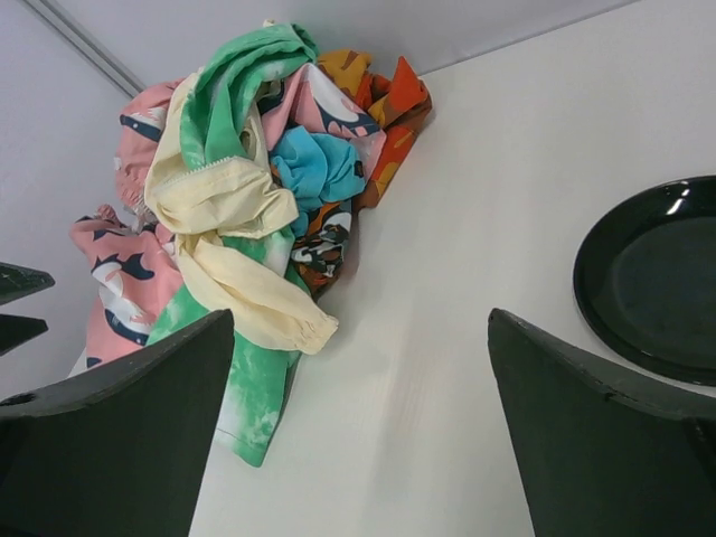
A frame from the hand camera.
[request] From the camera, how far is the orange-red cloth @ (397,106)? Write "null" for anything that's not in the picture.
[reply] ~0.475 meters
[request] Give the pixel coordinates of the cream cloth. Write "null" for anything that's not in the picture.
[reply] (224,201)
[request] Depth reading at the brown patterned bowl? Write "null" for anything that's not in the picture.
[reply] null
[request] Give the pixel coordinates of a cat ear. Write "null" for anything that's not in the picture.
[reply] null
